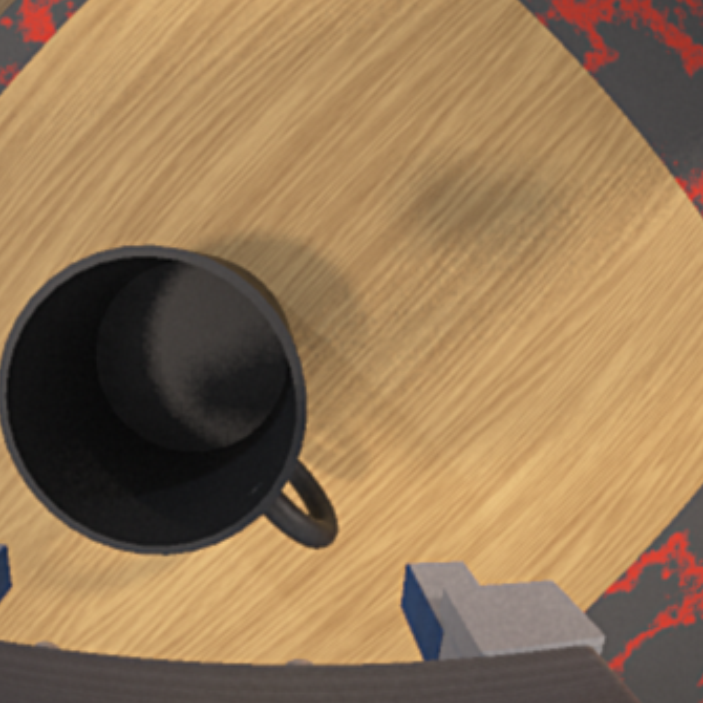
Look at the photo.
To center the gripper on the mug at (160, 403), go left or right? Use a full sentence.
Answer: Aligning the TCP with the mug at (160, 403) requires a shift to the left.
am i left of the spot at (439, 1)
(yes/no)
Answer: yes
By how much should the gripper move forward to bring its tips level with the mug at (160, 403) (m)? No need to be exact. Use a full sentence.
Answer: Measured along the approach axis, the fingertips are short of the mug at (160, 403) by 0.15 m.
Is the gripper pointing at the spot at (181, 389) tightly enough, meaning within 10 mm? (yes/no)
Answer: no
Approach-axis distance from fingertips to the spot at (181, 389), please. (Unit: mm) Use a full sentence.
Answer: To be level with the spot at (181, 389), the gripper must still advance 146 mm.
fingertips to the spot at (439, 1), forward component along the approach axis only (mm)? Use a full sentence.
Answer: Counting only the direction the gripper points, the spot at (439, 1) is ahead of the jaw tips by 143 mm.
